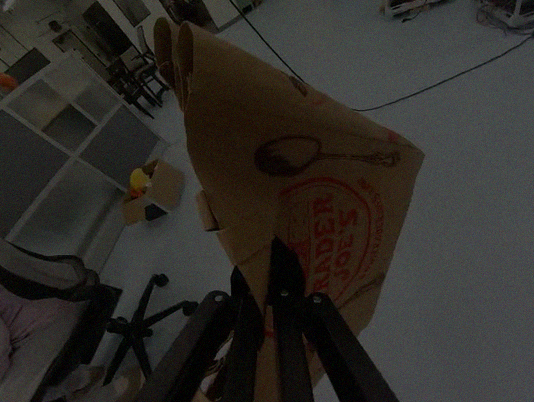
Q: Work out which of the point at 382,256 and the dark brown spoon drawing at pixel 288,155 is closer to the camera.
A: the dark brown spoon drawing at pixel 288,155
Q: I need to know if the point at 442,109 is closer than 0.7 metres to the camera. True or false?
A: false
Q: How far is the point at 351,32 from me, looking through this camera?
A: approx. 2.408 metres
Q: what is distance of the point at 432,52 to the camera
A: approx. 1.595 metres
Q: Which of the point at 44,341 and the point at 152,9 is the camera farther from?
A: the point at 152,9
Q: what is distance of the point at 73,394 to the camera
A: approx. 0.801 metres
